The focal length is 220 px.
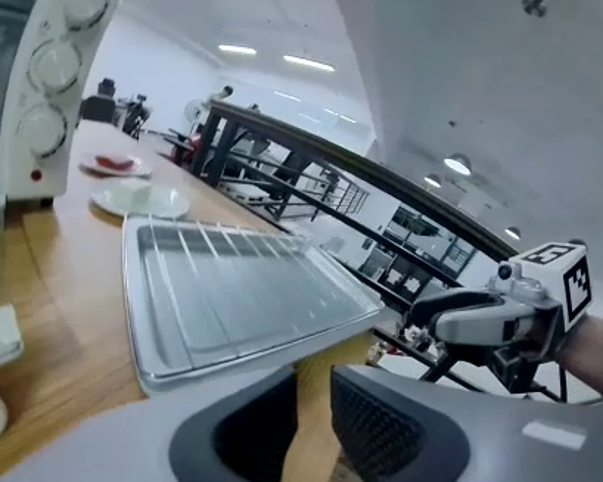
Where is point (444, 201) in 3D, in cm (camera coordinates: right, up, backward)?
(51.7, 15.3, -71.9)

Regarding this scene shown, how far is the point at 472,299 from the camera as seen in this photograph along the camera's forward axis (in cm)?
20.7

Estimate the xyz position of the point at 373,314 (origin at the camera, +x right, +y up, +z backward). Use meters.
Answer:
(0.109, -0.111, -0.314)

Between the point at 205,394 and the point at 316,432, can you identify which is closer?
the point at 205,394

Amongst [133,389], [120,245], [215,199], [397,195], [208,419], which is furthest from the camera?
[397,195]

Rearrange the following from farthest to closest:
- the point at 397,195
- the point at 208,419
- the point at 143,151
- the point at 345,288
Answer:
the point at 397,195 > the point at 143,151 > the point at 345,288 > the point at 208,419

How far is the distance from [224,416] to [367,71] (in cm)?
314.4

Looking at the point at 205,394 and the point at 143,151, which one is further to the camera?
the point at 143,151

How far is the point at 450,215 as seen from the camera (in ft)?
2.305

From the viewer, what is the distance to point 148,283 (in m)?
0.191

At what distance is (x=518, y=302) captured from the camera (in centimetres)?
15.7

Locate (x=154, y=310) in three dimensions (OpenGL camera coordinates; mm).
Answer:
(-129, -58, -169)

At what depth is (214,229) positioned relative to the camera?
0.994ft

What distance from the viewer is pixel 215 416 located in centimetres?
6.0

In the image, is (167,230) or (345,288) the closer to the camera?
(167,230)

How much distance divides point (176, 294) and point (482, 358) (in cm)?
32.4

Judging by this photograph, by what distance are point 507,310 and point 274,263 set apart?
29.6 cm

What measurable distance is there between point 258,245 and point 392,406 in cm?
31.2

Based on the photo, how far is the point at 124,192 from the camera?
0.285 meters

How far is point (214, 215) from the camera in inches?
15.75

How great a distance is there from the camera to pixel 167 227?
0.838 ft

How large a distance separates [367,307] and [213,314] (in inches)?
9.21

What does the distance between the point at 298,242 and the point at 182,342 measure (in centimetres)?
28.3
